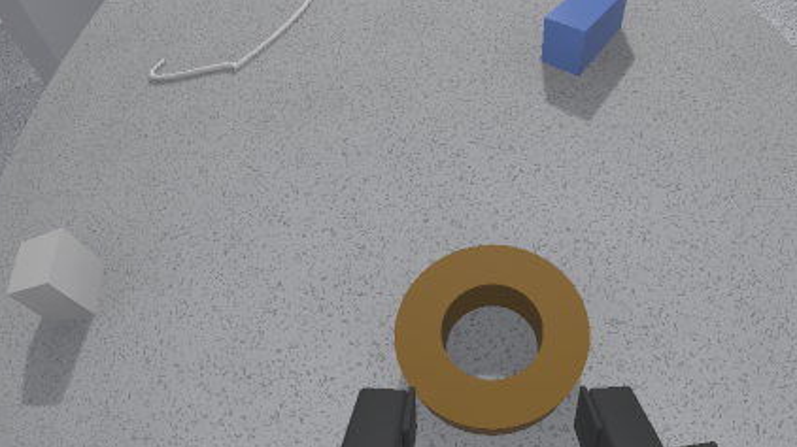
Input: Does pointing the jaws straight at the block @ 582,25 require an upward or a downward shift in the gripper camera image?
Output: up
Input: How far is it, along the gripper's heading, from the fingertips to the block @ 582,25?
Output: approx. 13.2 centimetres
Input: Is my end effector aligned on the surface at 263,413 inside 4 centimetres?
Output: no
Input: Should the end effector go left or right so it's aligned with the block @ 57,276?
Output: left
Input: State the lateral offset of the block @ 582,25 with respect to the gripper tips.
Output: 5.2 centimetres to the right
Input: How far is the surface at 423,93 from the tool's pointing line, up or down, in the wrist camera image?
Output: 8.2 centimetres up
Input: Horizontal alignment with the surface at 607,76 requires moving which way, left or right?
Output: right
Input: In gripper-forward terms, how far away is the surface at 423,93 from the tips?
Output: approx. 14.3 centimetres
